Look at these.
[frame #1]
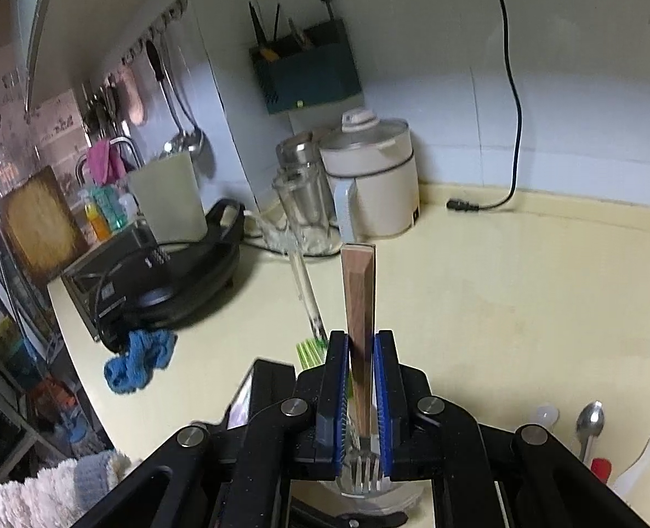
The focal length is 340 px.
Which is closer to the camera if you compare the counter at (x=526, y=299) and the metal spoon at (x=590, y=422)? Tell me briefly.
The metal spoon, it seems.
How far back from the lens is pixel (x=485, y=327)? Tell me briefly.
Approximately 37.9 centimeters.
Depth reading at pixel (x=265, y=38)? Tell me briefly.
59.4 centimeters.
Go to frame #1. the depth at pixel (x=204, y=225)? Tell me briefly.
Maybe 63.0 centimeters.
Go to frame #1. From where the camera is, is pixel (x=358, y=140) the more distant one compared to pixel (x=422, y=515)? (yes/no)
yes
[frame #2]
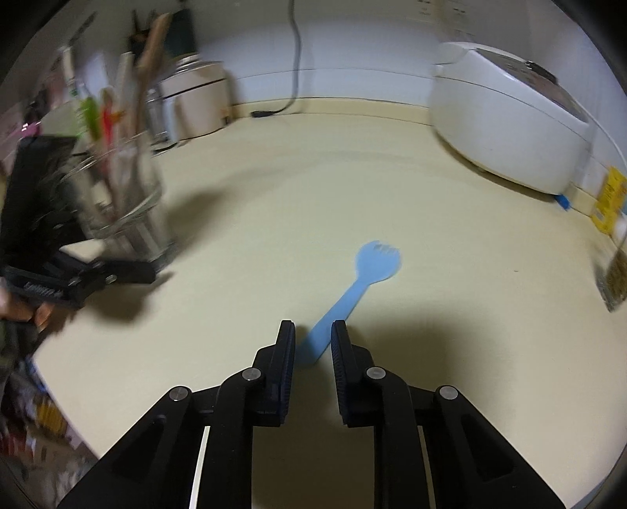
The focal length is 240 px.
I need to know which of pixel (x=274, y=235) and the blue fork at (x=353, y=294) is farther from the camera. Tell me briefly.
Pixel (x=274, y=235) is further.
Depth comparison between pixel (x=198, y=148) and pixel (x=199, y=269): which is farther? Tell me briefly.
Pixel (x=198, y=148) is more distant.
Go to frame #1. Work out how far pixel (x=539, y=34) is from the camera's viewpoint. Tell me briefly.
35.9 centimeters.
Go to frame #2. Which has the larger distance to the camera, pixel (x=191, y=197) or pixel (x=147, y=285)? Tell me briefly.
Probably pixel (x=191, y=197).
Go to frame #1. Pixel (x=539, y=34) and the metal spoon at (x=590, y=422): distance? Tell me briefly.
I get 54.1 centimeters.
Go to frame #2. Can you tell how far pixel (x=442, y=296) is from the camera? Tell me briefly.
The depth is 14.5 centimeters.
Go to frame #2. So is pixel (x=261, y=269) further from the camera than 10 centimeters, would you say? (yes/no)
yes
